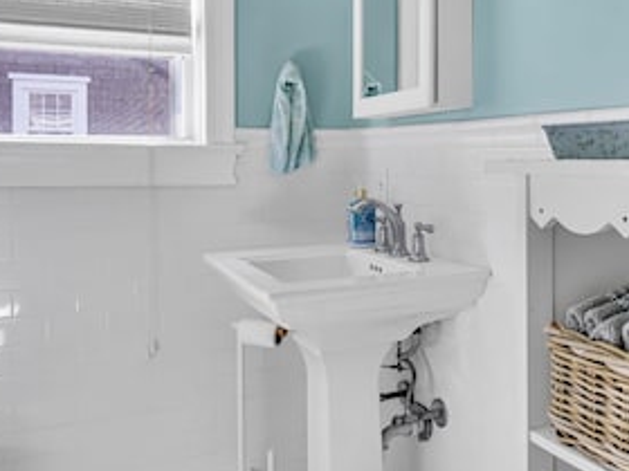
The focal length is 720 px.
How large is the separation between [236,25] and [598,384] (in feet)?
5.45

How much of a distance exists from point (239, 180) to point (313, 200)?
26 cm

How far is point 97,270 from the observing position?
2243 millimetres

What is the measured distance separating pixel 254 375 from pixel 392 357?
47 cm

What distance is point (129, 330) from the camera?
90.0 inches

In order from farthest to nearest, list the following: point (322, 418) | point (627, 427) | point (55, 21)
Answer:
point (55, 21) > point (322, 418) > point (627, 427)

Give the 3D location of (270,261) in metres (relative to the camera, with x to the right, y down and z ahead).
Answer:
(-0.12, 0.07, 2.07)

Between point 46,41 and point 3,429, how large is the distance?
112 cm

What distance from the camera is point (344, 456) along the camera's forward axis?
1.80 metres

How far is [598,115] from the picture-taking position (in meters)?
1.35

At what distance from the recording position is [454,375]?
6.16ft

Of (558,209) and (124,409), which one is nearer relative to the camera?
(558,209)

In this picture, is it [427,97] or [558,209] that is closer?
[558,209]

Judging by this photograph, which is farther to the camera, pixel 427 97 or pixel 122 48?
pixel 122 48

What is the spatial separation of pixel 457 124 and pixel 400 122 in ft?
1.08

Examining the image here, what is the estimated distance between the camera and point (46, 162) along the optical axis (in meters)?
2.13

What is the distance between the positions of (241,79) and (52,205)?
67cm

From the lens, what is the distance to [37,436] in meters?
2.24

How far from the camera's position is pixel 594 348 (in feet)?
3.57

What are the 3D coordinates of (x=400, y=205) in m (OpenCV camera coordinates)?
(0.26, -0.09, 2.10)

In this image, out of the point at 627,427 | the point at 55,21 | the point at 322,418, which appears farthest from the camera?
the point at 55,21

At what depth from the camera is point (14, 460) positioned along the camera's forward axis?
2.22m

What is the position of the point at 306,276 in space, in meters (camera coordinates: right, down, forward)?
(-0.02, 0.12, 2.15)
